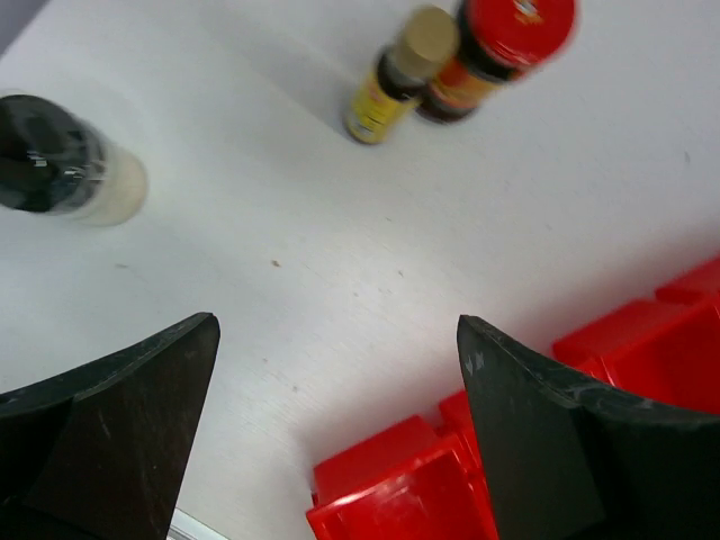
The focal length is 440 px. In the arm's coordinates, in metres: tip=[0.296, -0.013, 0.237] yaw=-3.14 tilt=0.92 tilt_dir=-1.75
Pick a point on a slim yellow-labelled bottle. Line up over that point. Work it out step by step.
Slim yellow-labelled bottle: pixel (425, 44)
Where the gripper would land: (285, 296)
Offset right in the picture ≈ 0.058 m
Offset up in the picture ≈ 0.135 m
Picture right, in the arm's axes = (cos(yaw), sin(yaw)) = (cos(-3.14), sin(-3.14)) = (-1.000, -0.002)
Picture up, in the arm's axes = (-sin(yaw), cos(yaw)) = (0.002, -1.000)
Move = offset right · picture right + offset up · picture up = 0.058 · (-1.000, -0.002) + 0.135 · (0.002, -1.000) = (-0.058, -0.135) m
Target = tip + move = (0.296, -0.013) + (-0.058, -0.135) = (0.238, -0.148) m
Distance to move = √((-0.058)² + (-0.135)²) = 0.147 m
Lined up already (within 0.02 m)? 0.147 ≥ 0.02, so no
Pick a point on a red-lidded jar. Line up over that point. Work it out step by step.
Red-lidded jar: pixel (509, 36)
Where the gripper would land: (285, 296)
Offset right in the picture ≈ 0.108 m
Offset up in the picture ≈ 0.148 m
Picture right, in the arm's axes = (cos(yaw), sin(yaw)) = (cos(-3.14), sin(-3.14)) = (-1.000, -0.002)
Picture up, in the arm's axes = (-sin(yaw), cos(yaw)) = (0.002, -1.000)
Move = offset right · picture right + offset up · picture up = 0.108 · (-1.000, -0.002) + 0.148 · (0.002, -1.000) = (-0.108, -0.148) m
Target = tip + move = (0.296, -0.013) + (-0.108, -0.148) = (0.188, -0.161) m
Distance to move = √((-0.108)² + (-0.148)²) = 0.183 m
Lined up already (within 0.02 m)? 0.183 ≥ 0.02, so no
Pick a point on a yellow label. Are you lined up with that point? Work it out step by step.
Yellow label: pixel (374, 113)
Where the gripper would land: (285, 296)
Offset right in the picture ≈ 0.052 m
Offset up in the picture ≈ 0.127 m
Picture right, in the arm's axes = (cos(yaw), sin(yaw)) = (cos(-3.14), sin(-3.14)) = (-1.000, -0.002)
Picture up, in the arm's axes = (-sin(yaw), cos(yaw)) = (0.002, -1.000)
Move = offset right · picture right + offset up · picture up = 0.052 · (-1.000, -0.002) + 0.127 · (0.002, -1.000) = (-0.052, -0.127) m
Target = tip + move = (0.296, -0.013) + (-0.052, -0.127) = (0.244, -0.140) m
Distance to move = √((-0.052)² + (-0.127)²) = 0.137 m
Lined up (within 0.02 m)? 0.137 ≥ 0.02, so no
